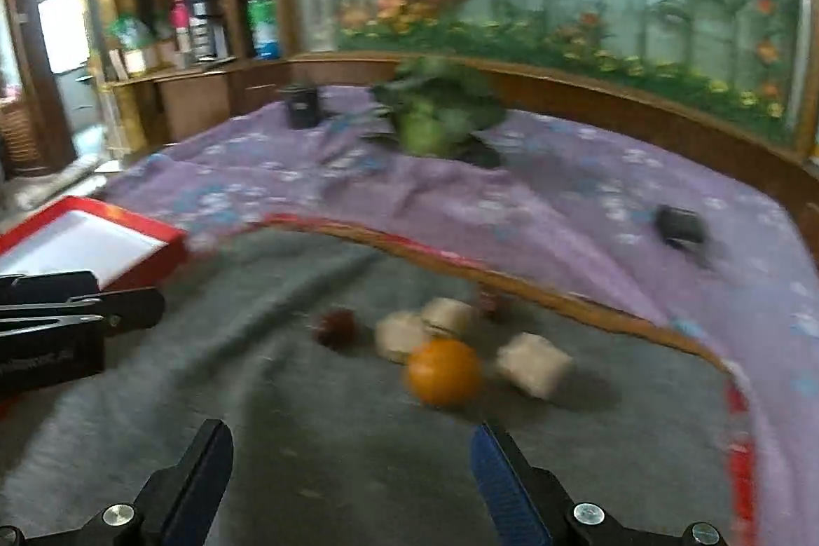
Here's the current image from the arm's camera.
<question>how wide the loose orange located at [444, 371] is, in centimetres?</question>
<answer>3.8 centimetres</answer>
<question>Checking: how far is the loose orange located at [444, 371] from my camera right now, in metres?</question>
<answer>0.197 metres</answer>
